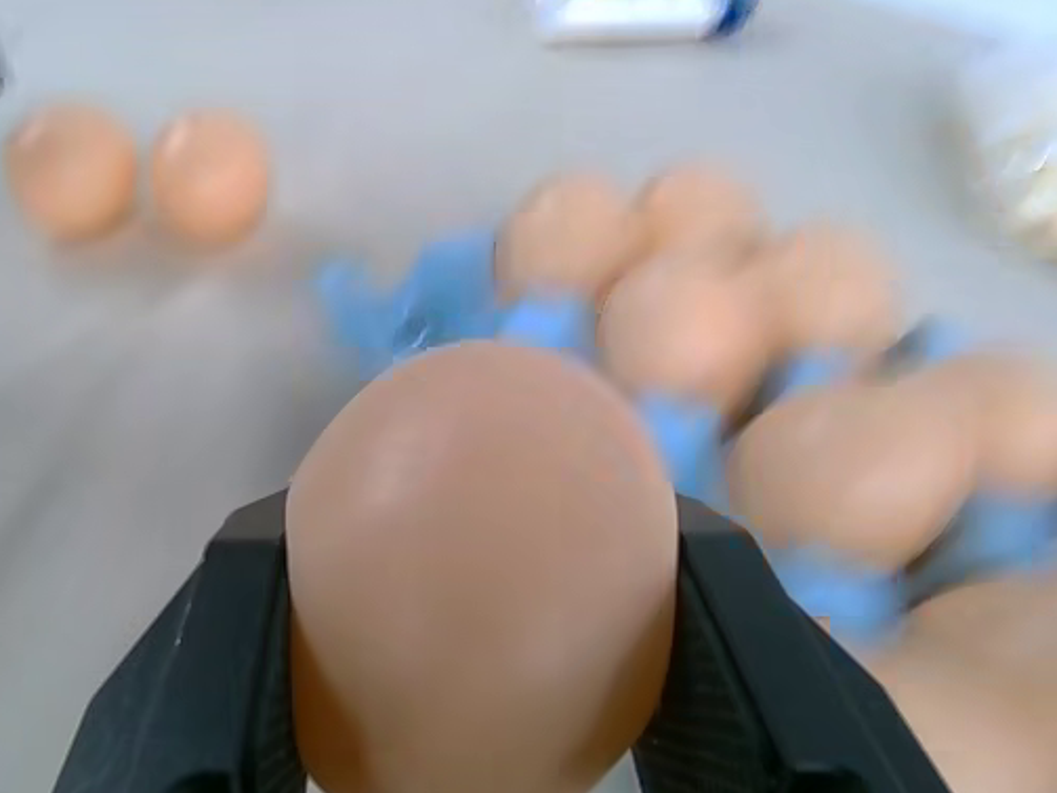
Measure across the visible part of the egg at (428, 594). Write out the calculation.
True size ≈ 3.3 cm
Edge pixels: (291, 594), (673, 594)
Apparent size = 673 - 291 = 382 px
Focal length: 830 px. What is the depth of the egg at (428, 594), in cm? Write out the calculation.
Distance from the camera = focal length · true size / apparent size = 830 · 3.3 / 382 = 7.2 cm
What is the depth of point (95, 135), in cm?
25.0
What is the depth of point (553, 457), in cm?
7.2
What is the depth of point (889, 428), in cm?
15.0
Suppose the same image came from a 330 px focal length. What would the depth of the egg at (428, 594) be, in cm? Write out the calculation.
Distance from the camera = focal length · true size / apparent size = 330 · 3.3 / 382 = 2.9 cm
